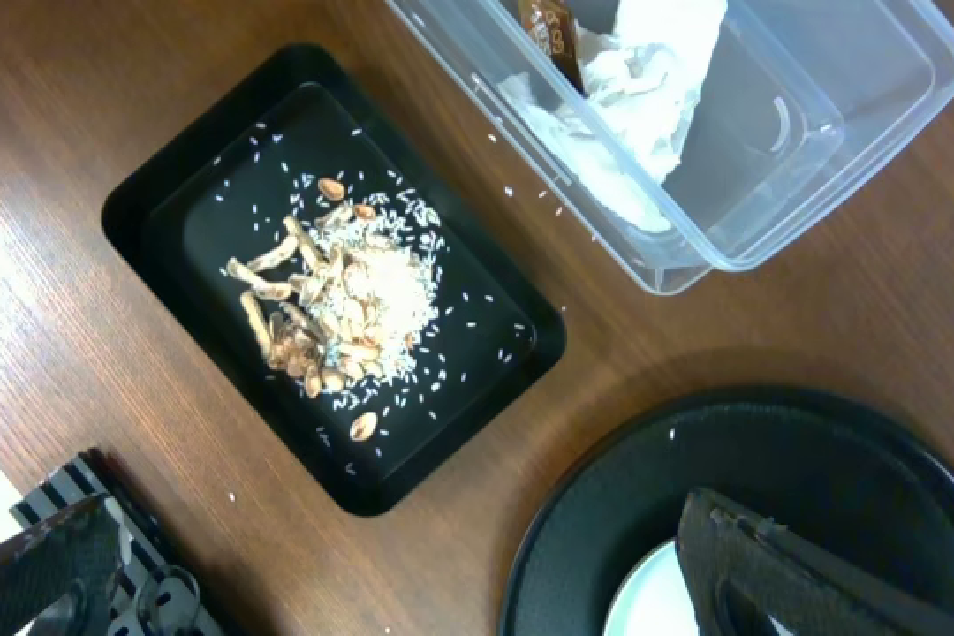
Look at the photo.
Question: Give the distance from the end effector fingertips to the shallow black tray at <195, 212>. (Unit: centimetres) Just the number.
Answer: 36.2

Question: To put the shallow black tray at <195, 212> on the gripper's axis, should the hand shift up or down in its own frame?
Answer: down

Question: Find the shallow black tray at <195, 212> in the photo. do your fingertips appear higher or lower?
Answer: lower

